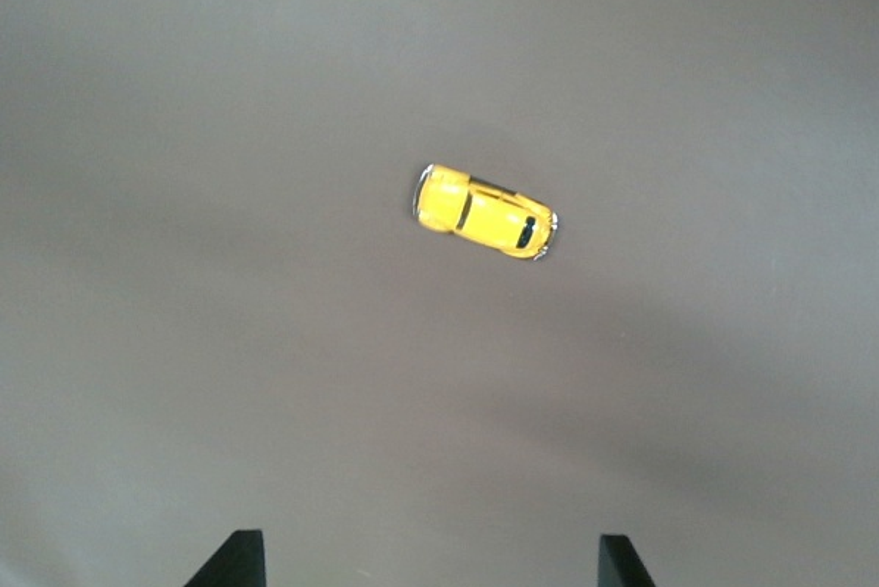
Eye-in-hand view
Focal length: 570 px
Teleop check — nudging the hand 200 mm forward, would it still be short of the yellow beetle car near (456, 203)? yep
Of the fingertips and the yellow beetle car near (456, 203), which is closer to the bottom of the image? the fingertips
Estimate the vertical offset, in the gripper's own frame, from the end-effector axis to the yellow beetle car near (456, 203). 129 mm up
